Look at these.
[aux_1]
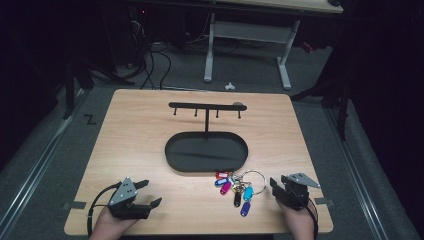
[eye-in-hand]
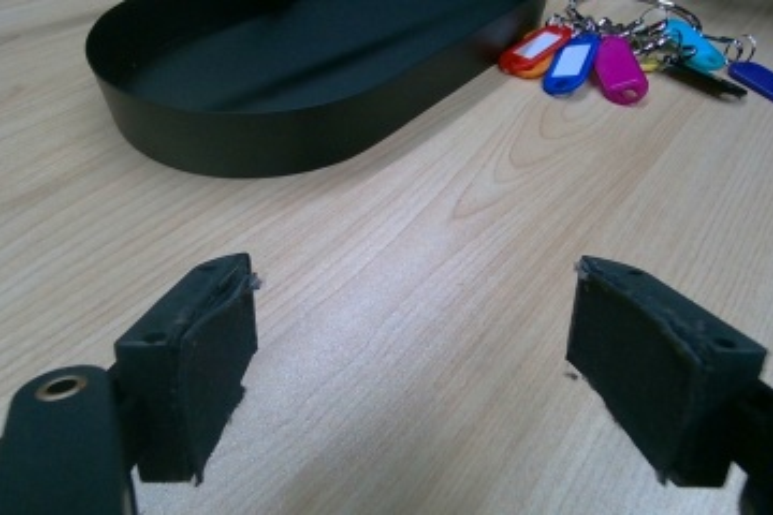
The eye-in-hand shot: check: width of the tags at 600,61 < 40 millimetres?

yes

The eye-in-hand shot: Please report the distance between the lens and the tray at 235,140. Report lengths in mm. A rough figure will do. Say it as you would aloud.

one hundred eighty-five millimetres

